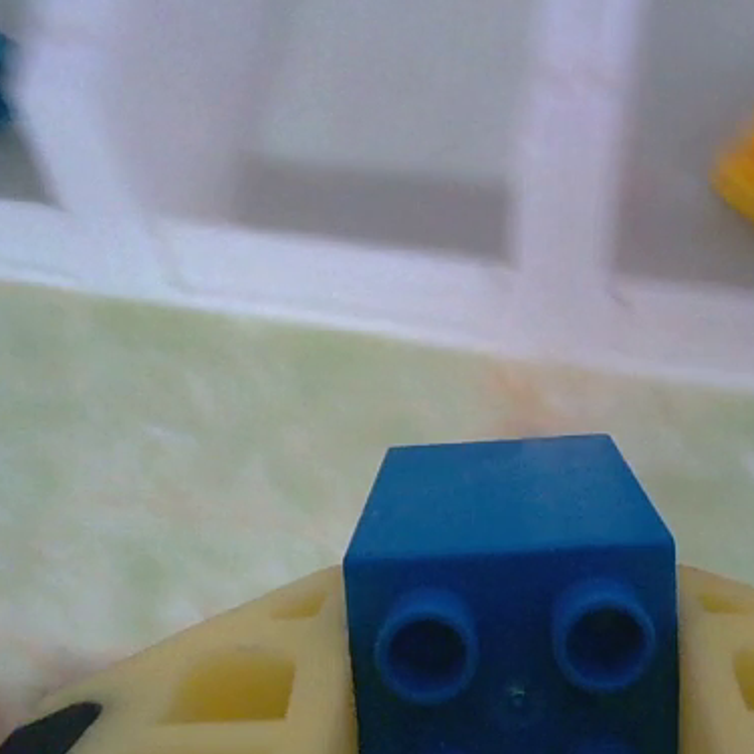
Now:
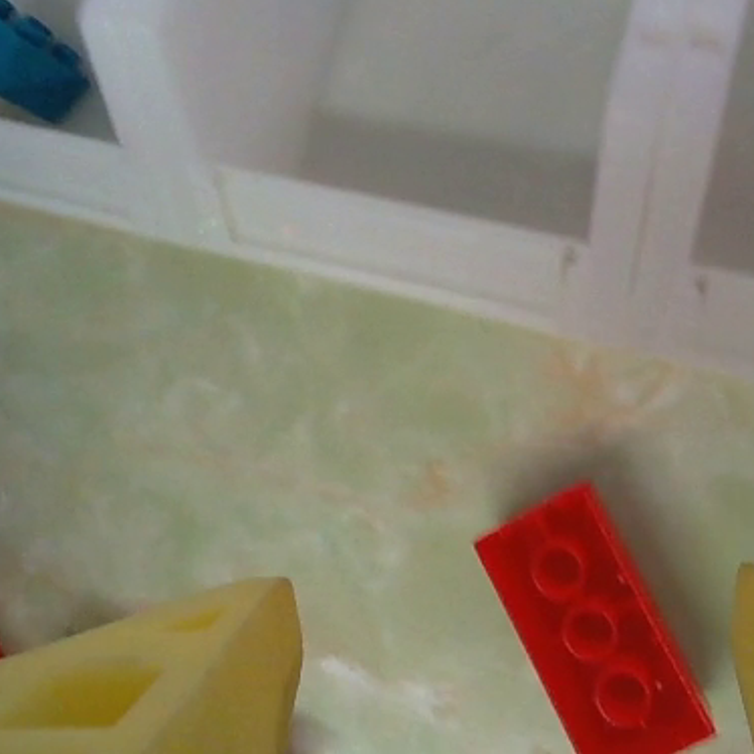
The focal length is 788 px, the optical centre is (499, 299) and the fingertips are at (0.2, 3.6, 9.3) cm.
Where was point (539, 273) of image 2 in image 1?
[471, 298]
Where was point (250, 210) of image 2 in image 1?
[190, 259]
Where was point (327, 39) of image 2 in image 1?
[254, 86]
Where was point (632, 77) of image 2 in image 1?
[538, 113]
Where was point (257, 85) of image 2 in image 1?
[188, 137]
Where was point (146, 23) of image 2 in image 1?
[80, 91]
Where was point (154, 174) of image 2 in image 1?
[92, 232]
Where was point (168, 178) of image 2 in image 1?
[107, 234]
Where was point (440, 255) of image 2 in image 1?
[377, 287]
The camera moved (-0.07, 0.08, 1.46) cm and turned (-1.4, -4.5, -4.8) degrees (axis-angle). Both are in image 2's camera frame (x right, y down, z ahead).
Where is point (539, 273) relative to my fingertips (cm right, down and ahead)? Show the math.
In image 1: (471, 298)
Lens distortion: small
Without the rotation = (471, 298) rotated by (1.4, 4.5, 4.8) degrees = (534, 279)
Parallax in y = 279 − 273 = 6 px, too small to triangulate
Depth ≈ 18.4 cm
Right of the camera = (x − centre x) × depth / focal length = (539 − 499) × 18.4 / 788 = 0.9 cm
Down from the camera = (y − centre y) × depth / focal length = (273 − 299) × 18.4 / 788 = -0.6 cm
Offset = (right, down, depth) − fingertips = (0.9, -0.6, 18.4) − (0.2, 3.6, 9.3) = (0.7, -4.2, 9.1) cm
Would closing now pinch that exact spot? no
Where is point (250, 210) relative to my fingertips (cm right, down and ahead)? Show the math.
In image 1: (190, 259)
Lens distortion: small, but there's too little parallax to triangulate reliably
Depth ≈ 20.2 cm
Right of the camera = (x − centre x) × depth / focal length = (250 − 499) × 20.2 / 788 = -6.4 cm
Down from the camera = (y − centre y) × depth / focal length = (210 − 299) × 20.2 / 788 = -2.3 cm
Offset = (right, down, depth) − fingertips = (-6.4, -2.3, 20.2) − (0.2, 3.6, 9.3) = (-6.6, -5.9, 10.9) cm
Would closing now pinch that exact spot? no
